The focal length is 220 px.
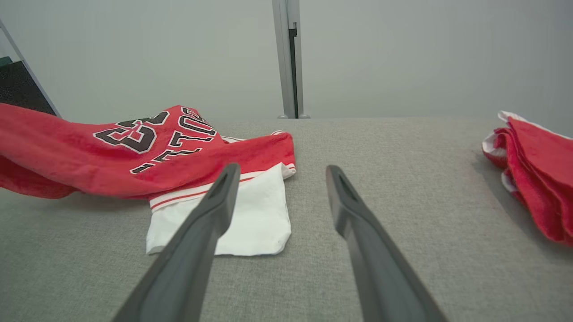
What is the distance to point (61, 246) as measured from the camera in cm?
20.7

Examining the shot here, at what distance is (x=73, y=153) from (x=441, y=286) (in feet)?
1.228

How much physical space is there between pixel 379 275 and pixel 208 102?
753mm

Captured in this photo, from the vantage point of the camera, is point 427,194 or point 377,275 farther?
point 427,194

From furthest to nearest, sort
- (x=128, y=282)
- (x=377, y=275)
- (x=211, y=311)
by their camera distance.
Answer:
(x=128, y=282) → (x=211, y=311) → (x=377, y=275)

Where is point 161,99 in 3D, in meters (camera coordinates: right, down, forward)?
(-0.429, -0.210, 0.752)

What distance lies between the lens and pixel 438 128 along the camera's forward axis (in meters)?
0.335

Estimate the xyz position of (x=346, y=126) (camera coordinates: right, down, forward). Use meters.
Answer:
(0.104, -0.055, 0.365)

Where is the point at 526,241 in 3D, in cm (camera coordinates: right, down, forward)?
(20.1, 6.9, 16.9)

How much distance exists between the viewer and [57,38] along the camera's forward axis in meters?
0.698

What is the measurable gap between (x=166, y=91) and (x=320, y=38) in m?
0.527

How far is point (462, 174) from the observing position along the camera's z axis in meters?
0.240

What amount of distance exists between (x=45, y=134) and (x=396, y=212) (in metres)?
0.372

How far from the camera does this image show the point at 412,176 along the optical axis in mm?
242

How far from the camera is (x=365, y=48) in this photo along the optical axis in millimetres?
571

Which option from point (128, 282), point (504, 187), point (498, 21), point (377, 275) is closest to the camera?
point (377, 275)

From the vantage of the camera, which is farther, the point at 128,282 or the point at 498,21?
the point at 498,21

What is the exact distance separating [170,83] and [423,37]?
752 millimetres

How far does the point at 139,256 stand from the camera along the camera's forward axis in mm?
191

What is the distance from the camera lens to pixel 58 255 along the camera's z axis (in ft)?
0.656

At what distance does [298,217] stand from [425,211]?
0.120m

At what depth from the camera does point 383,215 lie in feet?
0.661

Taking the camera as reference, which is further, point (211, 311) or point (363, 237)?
point (211, 311)
